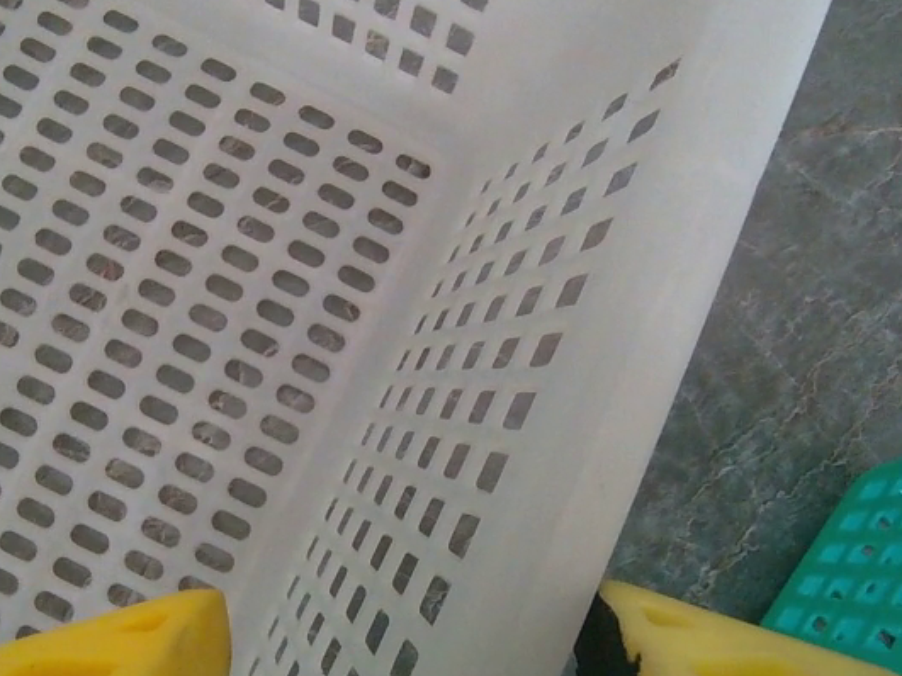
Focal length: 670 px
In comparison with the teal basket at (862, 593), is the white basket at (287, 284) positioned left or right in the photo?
left

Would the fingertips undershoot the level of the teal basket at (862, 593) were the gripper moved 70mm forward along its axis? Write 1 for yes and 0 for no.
0

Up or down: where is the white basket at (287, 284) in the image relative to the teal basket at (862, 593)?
up

